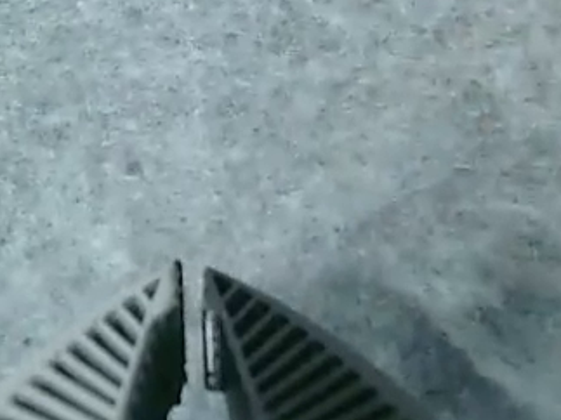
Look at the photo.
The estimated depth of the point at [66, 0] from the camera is 23.1 cm.
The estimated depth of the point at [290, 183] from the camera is 20.2 cm.
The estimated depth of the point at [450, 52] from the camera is 22.0 cm.
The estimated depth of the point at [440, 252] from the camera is 19.2 cm.
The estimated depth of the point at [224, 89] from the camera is 21.6 cm.
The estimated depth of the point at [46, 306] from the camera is 18.8 cm.
